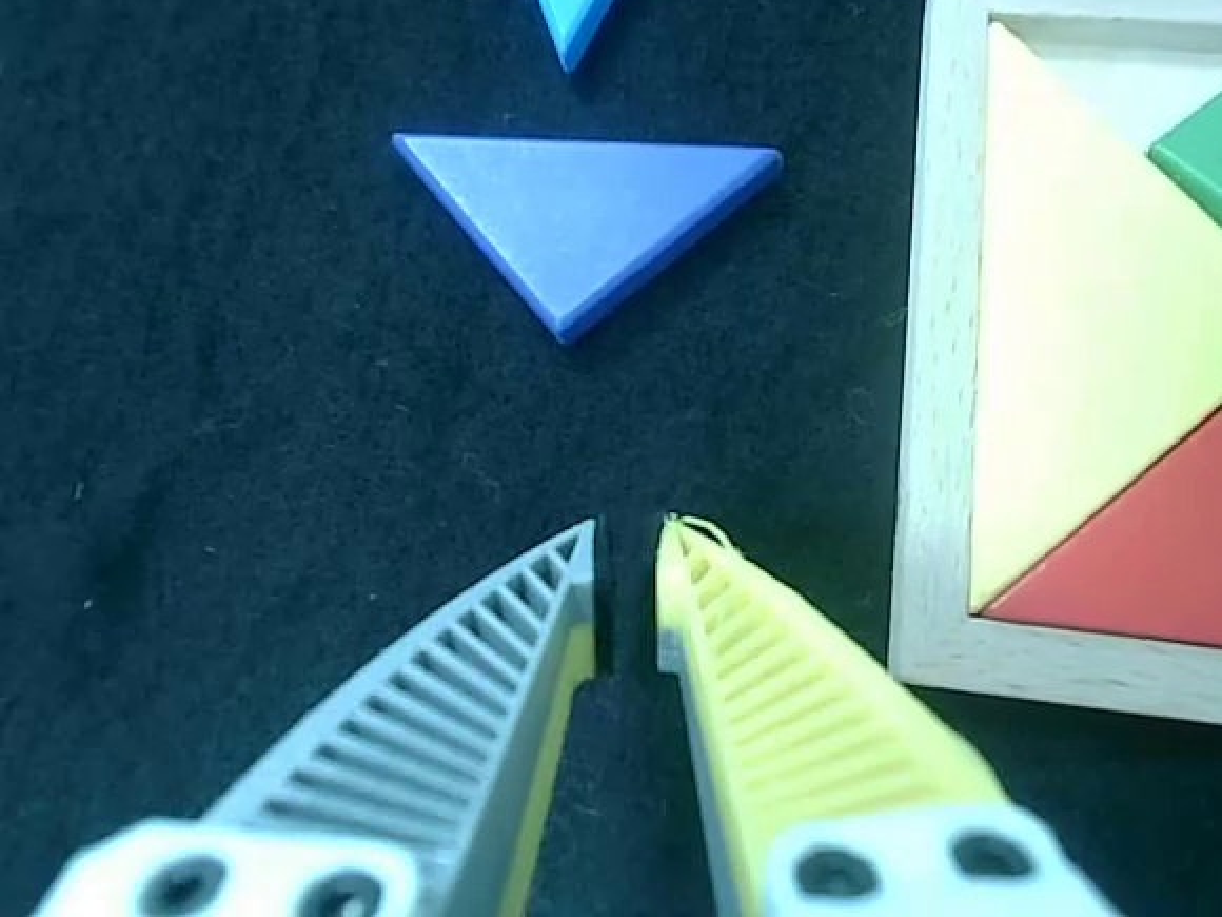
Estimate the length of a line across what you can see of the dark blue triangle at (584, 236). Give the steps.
Real size ≈ 3.1 cm
Endpoints: (581, 332), (588, 143)
Size in pixels = sqrt((588 - 581)^2 + (332 - 143)^2) = 189 px
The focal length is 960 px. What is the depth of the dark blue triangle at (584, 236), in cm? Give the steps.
Distance from the camera = focal length * real size / size in pixels = 960 * 3.1 / 189 = 15.7 cm
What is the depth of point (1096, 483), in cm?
14.2
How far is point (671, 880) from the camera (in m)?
0.138
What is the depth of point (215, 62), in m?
0.178
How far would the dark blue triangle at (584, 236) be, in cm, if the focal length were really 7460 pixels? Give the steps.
Distance from the camera = focal length * real size / size in pixels = 7460 * 3.1 / 189 = 122.4 cm
